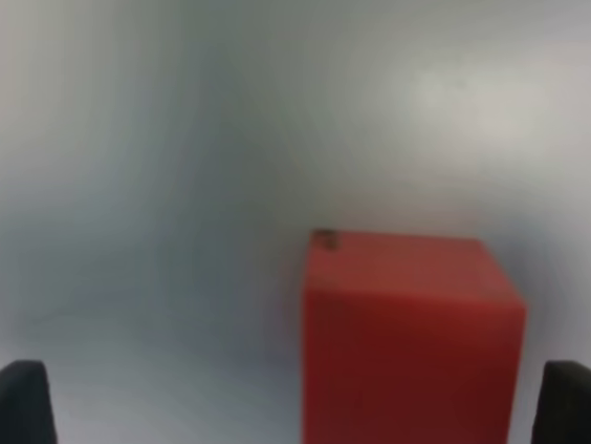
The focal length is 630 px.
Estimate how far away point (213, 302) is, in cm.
15.8
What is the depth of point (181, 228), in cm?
15.4
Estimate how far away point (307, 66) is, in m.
0.139
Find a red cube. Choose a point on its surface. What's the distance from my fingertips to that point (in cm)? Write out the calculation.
Where the fingertips would meet: pixel (298, 383), depth ≈ 12.4 cm
Red cube: pixel (407, 356), depth ≈ 11.7 cm
Ahead = object depth - fingertip depth = 11.7 - 12.4 = -0.7 cm
Right of the fingertips ≈ 2.0 cm
Down from the fingertips ≈ -0.7 cm
Distance = √(ahead² + right² + down²) = √((-0.7)² + 2.0² + (-0.7)²) = 2.2 cm
